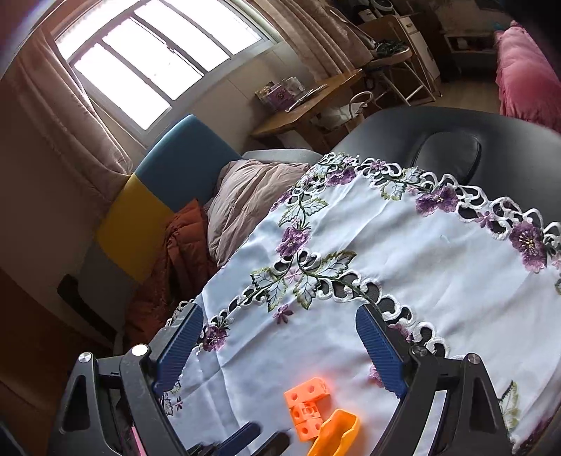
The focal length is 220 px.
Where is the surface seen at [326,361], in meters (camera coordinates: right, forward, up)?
(0.051, 0.201, -0.123)

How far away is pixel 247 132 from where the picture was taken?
1138 mm

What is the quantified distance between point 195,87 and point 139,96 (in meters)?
0.359

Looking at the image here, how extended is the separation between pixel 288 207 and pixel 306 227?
0.087 metres

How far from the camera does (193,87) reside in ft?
3.093

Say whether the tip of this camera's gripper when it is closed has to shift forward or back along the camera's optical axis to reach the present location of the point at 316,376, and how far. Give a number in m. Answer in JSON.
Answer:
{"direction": "forward", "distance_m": 0.067}

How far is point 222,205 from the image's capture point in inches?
24.31

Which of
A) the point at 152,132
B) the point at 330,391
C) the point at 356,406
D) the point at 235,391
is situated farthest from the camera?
the point at 152,132

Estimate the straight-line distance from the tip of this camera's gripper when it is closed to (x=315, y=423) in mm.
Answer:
132

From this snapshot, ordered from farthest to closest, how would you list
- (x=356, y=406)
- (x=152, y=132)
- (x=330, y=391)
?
1. (x=152, y=132)
2. (x=330, y=391)
3. (x=356, y=406)

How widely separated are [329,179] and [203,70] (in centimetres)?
122.1

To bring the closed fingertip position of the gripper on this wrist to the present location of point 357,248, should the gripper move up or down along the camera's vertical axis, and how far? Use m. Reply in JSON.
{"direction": "up", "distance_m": 0.032}

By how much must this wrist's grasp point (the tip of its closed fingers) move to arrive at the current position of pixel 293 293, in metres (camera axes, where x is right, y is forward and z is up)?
(0.019, 0.158, -0.028)

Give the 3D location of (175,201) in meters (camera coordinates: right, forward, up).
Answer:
(-0.446, 0.839, 0.187)

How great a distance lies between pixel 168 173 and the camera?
0.810 meters

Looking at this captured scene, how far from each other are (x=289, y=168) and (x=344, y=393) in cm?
50.8

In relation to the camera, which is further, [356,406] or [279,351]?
[279,351]

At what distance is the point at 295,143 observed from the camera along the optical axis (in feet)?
3.562

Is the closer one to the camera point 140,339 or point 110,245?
point 140,339

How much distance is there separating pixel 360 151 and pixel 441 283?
31.0 cm

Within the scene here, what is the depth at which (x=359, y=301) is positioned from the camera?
22.0cm

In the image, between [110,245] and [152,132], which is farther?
[152,132]

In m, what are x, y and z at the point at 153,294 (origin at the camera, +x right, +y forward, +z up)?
(-0.490, 0.723, -0.193)

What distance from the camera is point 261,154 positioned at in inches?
30.92

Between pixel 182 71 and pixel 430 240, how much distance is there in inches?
58.11

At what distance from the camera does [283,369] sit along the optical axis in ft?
0.741

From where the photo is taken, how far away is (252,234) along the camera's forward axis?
446 millimetres
